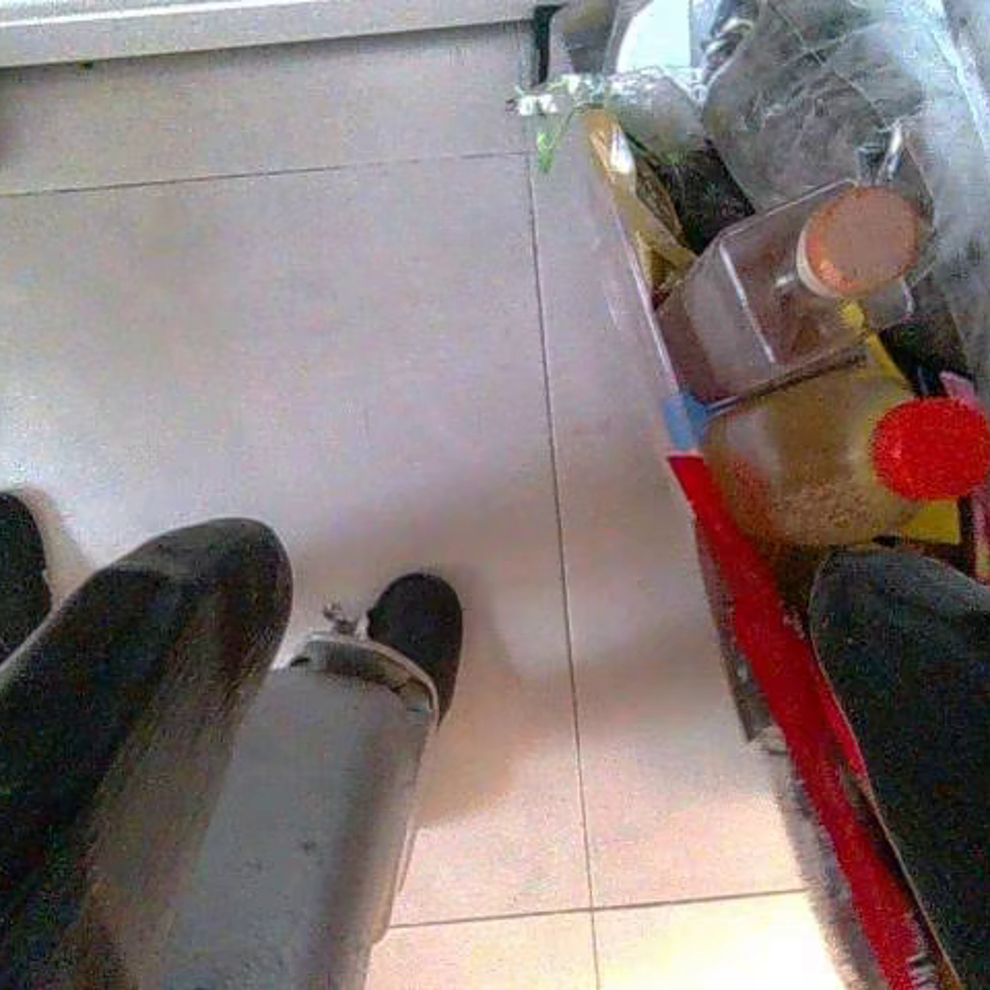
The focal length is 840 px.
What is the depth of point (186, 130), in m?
0.62
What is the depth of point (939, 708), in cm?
7.7
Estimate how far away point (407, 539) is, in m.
0.66
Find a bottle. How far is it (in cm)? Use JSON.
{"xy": [823, 463], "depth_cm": 30.4}
